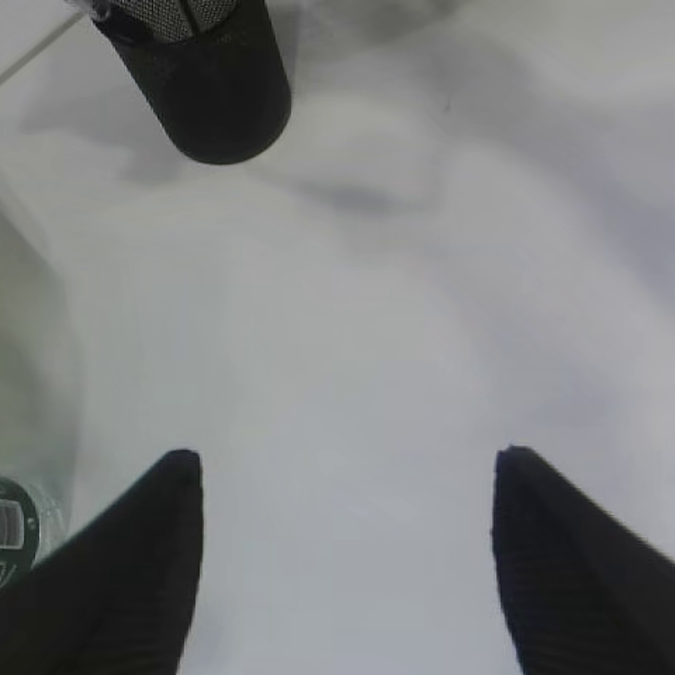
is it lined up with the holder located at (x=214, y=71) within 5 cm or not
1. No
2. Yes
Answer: 1
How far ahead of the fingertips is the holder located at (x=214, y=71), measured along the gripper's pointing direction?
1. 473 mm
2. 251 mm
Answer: 2
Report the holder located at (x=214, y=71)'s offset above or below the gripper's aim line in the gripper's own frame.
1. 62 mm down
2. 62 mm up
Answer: 2
